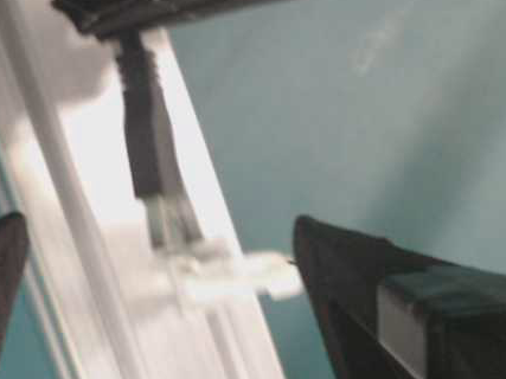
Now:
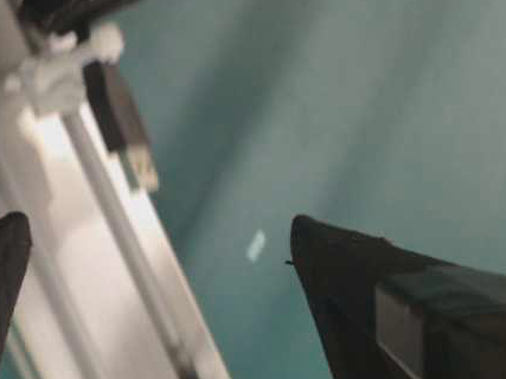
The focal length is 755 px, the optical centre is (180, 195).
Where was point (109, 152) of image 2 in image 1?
moved
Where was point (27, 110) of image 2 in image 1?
[170, 313]
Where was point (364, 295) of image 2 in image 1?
on the gripper
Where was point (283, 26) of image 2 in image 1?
[453, 170]
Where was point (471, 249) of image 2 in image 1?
out of view
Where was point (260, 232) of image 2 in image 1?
out of view
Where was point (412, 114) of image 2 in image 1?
out of view
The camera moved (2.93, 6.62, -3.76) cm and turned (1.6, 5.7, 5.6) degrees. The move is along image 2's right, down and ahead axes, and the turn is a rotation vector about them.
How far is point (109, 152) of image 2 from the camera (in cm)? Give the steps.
Match in image 1: it moved, so can't triangulate
Estimated depth ≈ 20.8 cm
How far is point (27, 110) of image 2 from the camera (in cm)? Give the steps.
Match in image 1: (170, 313)
Lens distortion: small
Corrected for the turn = (170, 313) rotated by (-1.6, -5.7, -5.6) degrees = (107, 340)
Shift in y = 340 − 110 = 230 px
Pixels from centre = 340 − 195 = 145 px
Depth = (focal length × move down − pixels from centre × move ahead) ÷ shift = (755 × 6.62 − 145 × (-3.76)) ÷ 230 = (4998.1 − (-545.2)) ÷ 230 = 5543.3 ÷ 230 = 24.1 cm
